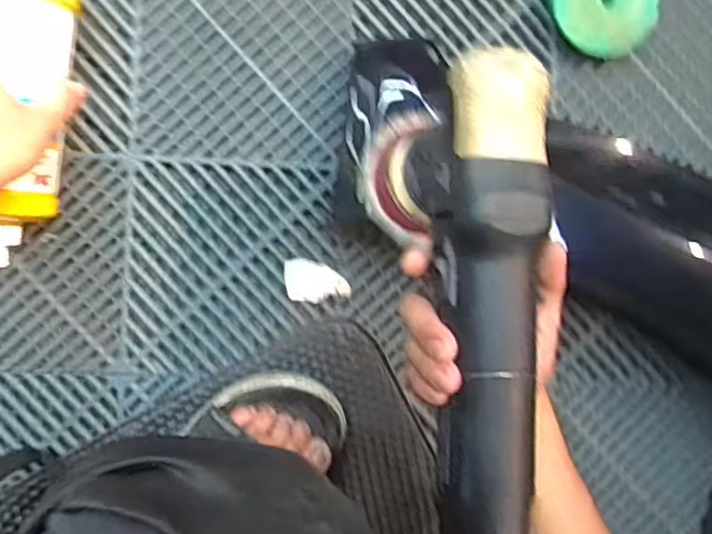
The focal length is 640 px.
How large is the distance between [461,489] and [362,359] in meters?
0.22

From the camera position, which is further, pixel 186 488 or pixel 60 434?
pixel 60 434

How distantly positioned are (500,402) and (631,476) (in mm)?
348

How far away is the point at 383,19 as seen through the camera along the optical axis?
58.6cm

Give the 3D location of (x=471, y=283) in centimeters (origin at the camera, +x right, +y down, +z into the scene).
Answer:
(7.0, 0.9, 41.0)

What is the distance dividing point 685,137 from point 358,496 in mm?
462

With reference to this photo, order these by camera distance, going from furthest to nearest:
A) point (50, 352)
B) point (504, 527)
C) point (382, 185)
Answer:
point (50, 352) → point (382, 185) → point (504, 527)

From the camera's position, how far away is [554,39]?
60.3 cm

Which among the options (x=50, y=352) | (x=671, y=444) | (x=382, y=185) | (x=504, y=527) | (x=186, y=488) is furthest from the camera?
(x=671, y=444)

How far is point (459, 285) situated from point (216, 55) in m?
0.32

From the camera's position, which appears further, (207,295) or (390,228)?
(207,295)

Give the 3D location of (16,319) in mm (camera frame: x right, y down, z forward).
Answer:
(-308, 47, 564)

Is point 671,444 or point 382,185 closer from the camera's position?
point 382,185

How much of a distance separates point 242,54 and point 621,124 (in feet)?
1.21

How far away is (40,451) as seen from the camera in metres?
0.58

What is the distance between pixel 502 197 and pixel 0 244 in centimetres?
40.2

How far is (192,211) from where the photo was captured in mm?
582

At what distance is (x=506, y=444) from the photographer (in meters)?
0.41

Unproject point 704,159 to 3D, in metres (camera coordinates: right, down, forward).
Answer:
(0.331, -0.106, 0.640)

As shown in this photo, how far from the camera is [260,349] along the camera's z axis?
23.74 inches

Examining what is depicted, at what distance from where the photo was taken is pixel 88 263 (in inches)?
22.48

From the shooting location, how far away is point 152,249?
57.8cm

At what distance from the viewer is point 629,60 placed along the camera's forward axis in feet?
2.02
